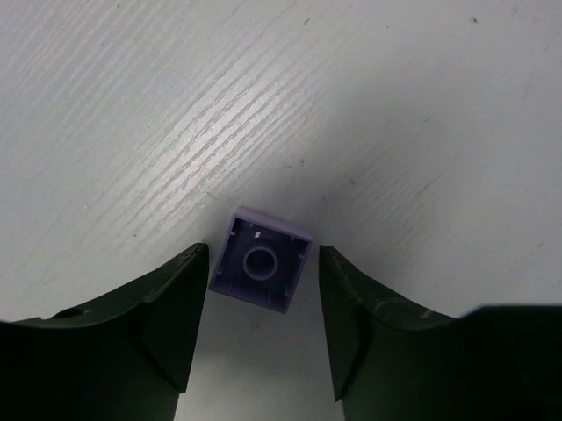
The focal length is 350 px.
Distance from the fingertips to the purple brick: two centimetres.
